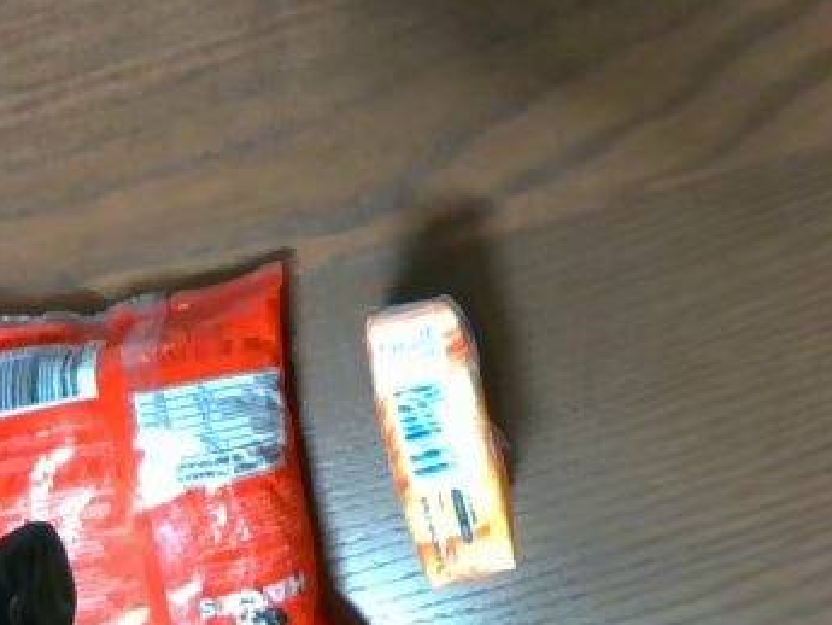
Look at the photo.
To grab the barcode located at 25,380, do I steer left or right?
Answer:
Left
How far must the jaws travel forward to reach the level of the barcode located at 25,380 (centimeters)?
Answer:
Approx. 13.2 centimeters
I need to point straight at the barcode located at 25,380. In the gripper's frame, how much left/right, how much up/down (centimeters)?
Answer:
Left: 12.8 centimeters, down: 5.2 centimeters
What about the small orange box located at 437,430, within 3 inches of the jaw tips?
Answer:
No
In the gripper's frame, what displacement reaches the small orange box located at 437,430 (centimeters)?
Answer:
Left: 0.2 centimeters, down: 4.9 centimeters, forward: 10.2 centimeters
